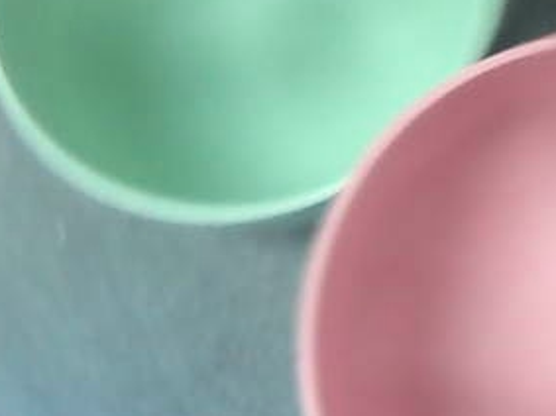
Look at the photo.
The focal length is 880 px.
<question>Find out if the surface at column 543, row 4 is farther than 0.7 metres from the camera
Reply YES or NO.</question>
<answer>NO</answer>
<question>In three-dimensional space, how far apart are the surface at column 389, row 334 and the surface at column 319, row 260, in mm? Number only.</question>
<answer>40</answer>
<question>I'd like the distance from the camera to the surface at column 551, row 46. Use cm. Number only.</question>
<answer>19.8</answer>
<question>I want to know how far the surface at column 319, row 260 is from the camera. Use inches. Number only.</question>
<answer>7.8</answer>
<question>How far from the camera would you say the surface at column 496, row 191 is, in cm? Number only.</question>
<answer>23.6</answer>
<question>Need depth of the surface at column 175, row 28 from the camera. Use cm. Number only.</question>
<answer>31.6</answer>
